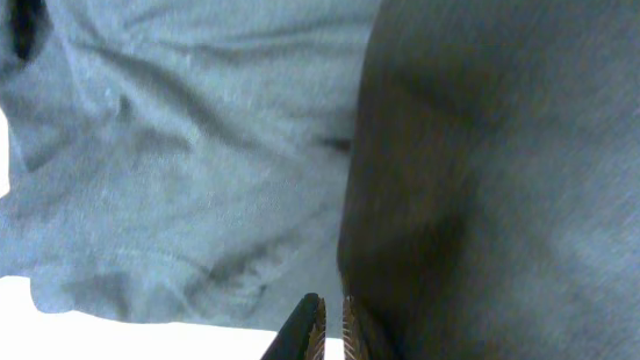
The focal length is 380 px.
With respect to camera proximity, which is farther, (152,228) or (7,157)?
(7,157)

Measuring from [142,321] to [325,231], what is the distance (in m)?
0.121

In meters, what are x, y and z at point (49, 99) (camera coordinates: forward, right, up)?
(0.185, -0.131, 0.039)

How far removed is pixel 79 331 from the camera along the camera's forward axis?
237 mm

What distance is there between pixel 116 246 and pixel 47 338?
0.378 feet

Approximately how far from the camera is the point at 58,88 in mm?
184

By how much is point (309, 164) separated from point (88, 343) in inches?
7.50

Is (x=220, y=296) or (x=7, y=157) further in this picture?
(x=7, y=157)

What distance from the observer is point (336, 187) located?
16.3 cm

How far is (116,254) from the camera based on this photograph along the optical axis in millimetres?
193

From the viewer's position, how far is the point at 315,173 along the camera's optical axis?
0.164 meters

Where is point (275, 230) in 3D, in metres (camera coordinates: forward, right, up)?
(0.176, -0.020, -0.023)

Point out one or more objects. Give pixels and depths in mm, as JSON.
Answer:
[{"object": "fabric", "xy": [196, 143], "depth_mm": 165}]

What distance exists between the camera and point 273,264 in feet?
0.594

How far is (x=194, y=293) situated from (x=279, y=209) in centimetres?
6.8

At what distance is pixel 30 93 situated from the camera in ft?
0.611

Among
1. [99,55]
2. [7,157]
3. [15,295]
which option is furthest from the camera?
[15,295]

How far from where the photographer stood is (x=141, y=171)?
172mm
